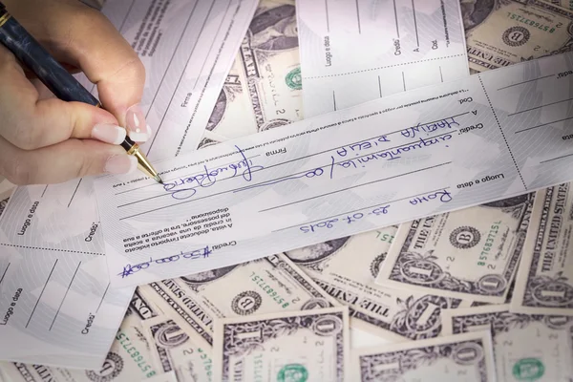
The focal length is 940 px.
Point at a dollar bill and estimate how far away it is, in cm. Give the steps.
Pixel: (237, 294)
Endpoints: (145, 296), (319, 286)
Apparent size = sqrt((319 - 145)^2 + (296 - 286)^2) = 174 px
Real size ≈ 9.0 cm
Distance from the camera = focal length * real size / apparent size = 940 * 9.0 / 174 = 48.6 cm
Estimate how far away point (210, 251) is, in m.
0.493
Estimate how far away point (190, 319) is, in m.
0.481
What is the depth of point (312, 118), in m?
0.518
